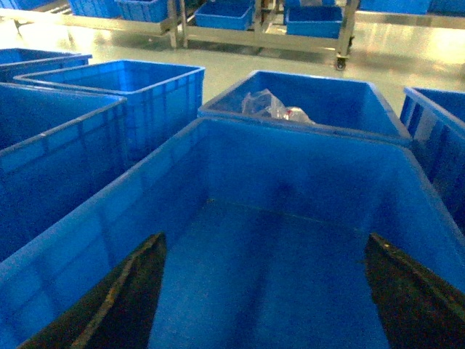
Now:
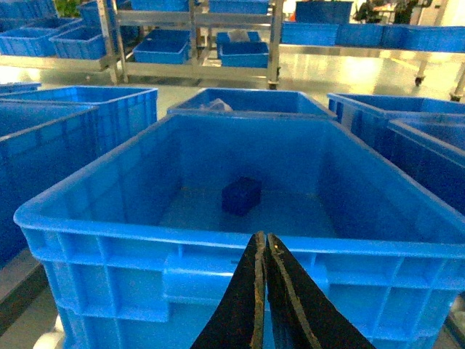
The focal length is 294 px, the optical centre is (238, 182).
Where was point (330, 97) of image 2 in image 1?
[407, 93]
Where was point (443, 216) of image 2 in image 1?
out of view
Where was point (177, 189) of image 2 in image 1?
[201, 203]
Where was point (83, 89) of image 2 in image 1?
[130, 63]
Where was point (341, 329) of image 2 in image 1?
on the gripper
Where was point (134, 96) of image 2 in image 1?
[174, 80]
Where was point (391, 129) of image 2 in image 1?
out of view
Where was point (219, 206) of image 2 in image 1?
[244, 233]
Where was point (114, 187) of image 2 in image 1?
[94, 244]
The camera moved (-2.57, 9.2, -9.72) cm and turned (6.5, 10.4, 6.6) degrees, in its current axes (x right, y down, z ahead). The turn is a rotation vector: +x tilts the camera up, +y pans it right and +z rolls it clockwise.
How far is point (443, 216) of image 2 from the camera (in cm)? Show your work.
Same point in image 1: out of view, so can't triangulate
Estimated depth ≈ 21.9 cm
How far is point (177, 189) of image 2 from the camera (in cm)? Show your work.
Same point in image 1: (201, 203)
Lens distortion: small
Corrected for the turn = (201, 203) rotated by (-6.5, -10.4, -6.6) degrees = (149, 246)
Disparity in y = 246 - 189 = 57 px
Pixels from centre = 246 - 182 = 64 px
Depth = (focal length · move down - pixels from centre · move ahead) / disparity = (294 · 9.2 - 64 · (-9.72)) / 57 = (2704.8 - (-622.08)) / 57 = 3326.88 / 57 = 58.4 cm
